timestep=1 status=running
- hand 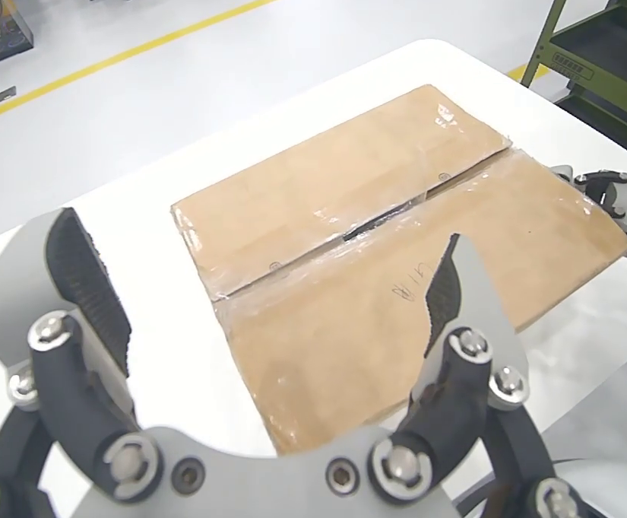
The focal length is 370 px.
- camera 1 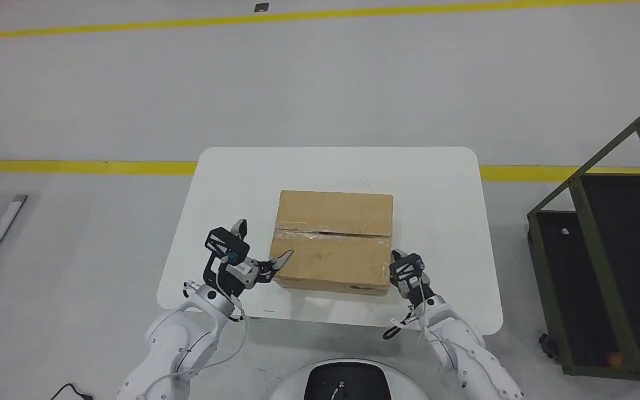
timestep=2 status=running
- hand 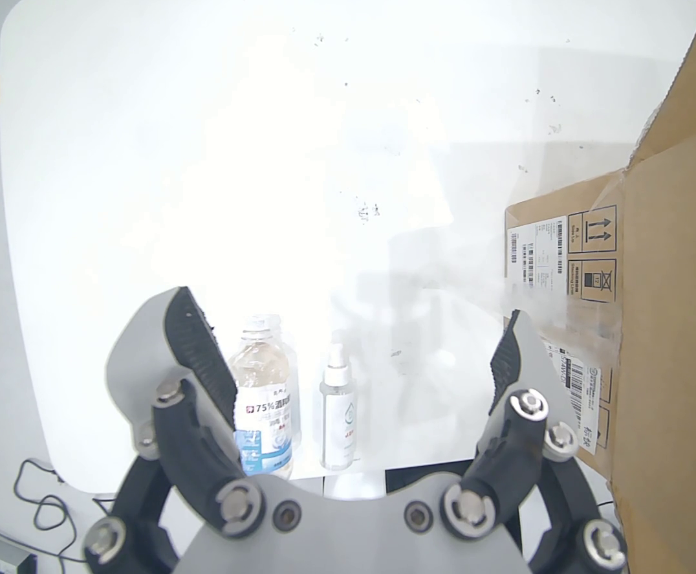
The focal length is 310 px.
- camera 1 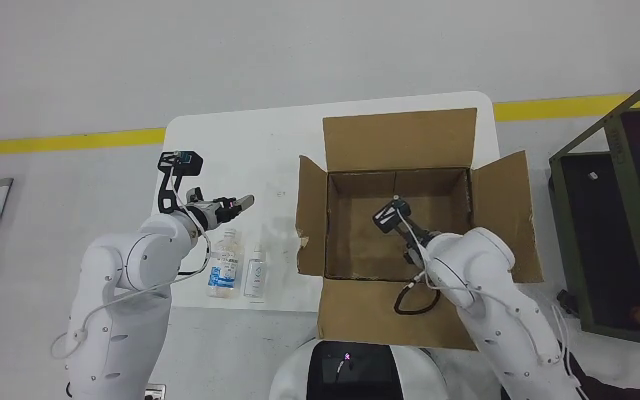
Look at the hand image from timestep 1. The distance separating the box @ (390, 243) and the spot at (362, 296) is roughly 53 mm.
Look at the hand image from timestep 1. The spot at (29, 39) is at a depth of 2043 mm.
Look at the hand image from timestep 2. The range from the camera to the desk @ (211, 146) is 338 mm.
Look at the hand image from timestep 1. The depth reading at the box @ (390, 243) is 298 mm.
